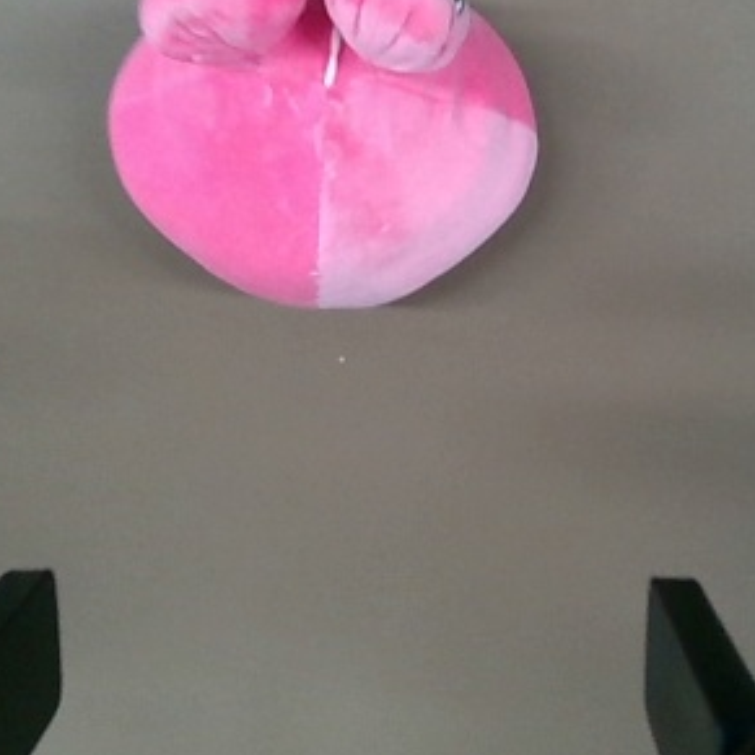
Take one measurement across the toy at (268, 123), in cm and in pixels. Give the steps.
Physical size ≈ 18.4 cm
Opposite edges: (109, 120), (535, 130)
Size in the image = sqrt((535 - 109)^2 + (130 - 120)^2) = 426 px
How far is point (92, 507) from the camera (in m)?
0.556
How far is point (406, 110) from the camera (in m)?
0.384
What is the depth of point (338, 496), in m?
0.554
